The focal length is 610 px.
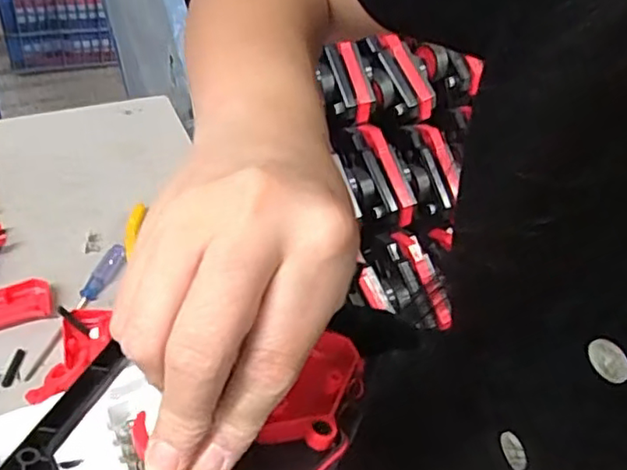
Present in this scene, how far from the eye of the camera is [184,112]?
0.672 metres

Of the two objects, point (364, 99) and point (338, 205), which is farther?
point (364, 99)

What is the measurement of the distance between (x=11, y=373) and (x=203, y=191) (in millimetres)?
281

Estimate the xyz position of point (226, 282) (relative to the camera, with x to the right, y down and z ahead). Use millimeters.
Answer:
(-24, 13, 165)

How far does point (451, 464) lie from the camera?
0.374 meters

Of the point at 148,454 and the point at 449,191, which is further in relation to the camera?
the point at 449,191

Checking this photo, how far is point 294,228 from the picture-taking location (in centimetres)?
17.2

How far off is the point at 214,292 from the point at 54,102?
204.9cm

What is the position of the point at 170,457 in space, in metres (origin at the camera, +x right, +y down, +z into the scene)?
(-0.043, 0.067, 0.182)

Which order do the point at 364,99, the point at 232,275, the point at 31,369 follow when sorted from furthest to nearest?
1. the point at 364,99
2. the point at 31,369
3. the point at 232,275

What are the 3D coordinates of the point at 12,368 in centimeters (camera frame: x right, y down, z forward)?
(-19.6, 8.7, 39.1)

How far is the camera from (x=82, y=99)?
6.653 feet

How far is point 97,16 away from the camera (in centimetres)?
193.0

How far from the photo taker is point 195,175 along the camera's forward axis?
0.198 m

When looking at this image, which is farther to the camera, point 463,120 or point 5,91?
point 5,91

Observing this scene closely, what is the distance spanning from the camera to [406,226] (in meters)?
0.788

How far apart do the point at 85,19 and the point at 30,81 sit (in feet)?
0.886

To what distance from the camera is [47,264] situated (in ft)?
1.513

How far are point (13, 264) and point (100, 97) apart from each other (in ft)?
5.698

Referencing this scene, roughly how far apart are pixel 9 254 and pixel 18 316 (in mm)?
70

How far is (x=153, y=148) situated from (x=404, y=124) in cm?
38.5

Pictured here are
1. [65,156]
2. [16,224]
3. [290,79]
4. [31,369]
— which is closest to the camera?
[290,79]

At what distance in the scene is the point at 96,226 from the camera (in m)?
0.492
